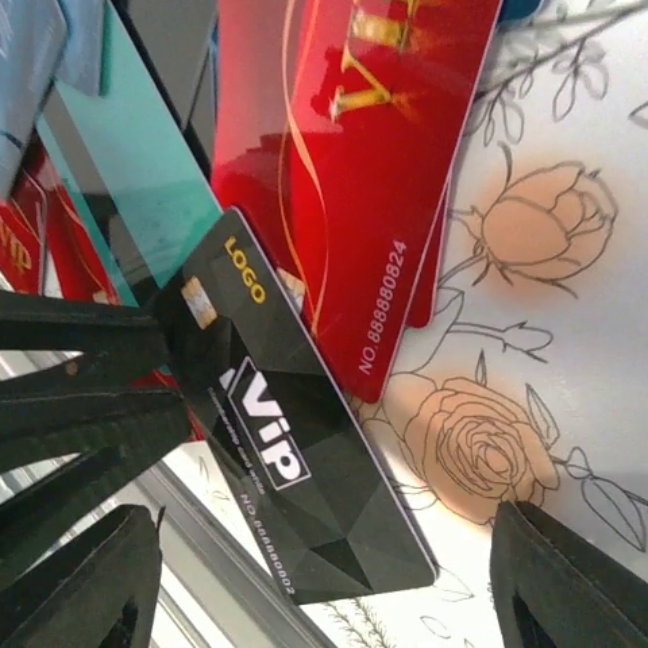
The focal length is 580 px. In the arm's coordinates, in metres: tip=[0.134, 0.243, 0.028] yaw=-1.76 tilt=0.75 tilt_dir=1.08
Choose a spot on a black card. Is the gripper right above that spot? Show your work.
Black card: pixel (312, 461)
Where the gripper would land: (408, 485)
Offset right in the image ~ -0.024 m
Offset up in the image ~ -0.003 m
Image right, in the arm's axes = (cos(yaw), sin(yaw)) = (cos(-1.76), sin(-1.76)) = (-0.188, -0.982)
Image up, in the arm's axes = (-sin(yaw), cos(yaw)) = (0.982, -0.188)
Move = offset right * image right + offset up * image up = -0.024 * (-0.188, -0.982) + (-0.003) * (0.982, -0.188) = (0.002, 0.024) m
Goal = tip + move = (0.134, 0.243) + (0.002, 0.024) = (0.136, 0.267) m
Distance to move = sqrt(0.002**2 + 0.024**2) = 0.024 m
Lined up (within 0.02 m)? 0.024 >= 0.02, so no
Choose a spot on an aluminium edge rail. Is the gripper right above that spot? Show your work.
Aluminium edge rail: pixel (205, 542)
Where the gripper would land: (408, 485)
Offset right in the image ~ -0.072 m
Offset up in the image ~ -0.045 m
Image right, in the arm's axes = (cos(yaw), sin(yaw)) = (cos(-1.76), sin(-1.76)) = (-0.188, -0.982)
Image up, in the arm's axes = (-sin(yaw), cos(yaw)) = (0.982, -0.188)
Move = offset right * image right + offset up * image up = -0.072 * (-0.188, -0.982) + (-0.045) * (0.982, -0.188) = (-0.031, 0.079) m
Goal = tip + move = (0.134, 0.243) + (-0.031, 0.079) = (0.103, 0.322) m
Distance to move = sqrt((-0.031)**2 + 0.079**2) = 0.085 m
Lined up (within 0.02 m)? 0.085 >= 0.02, so no
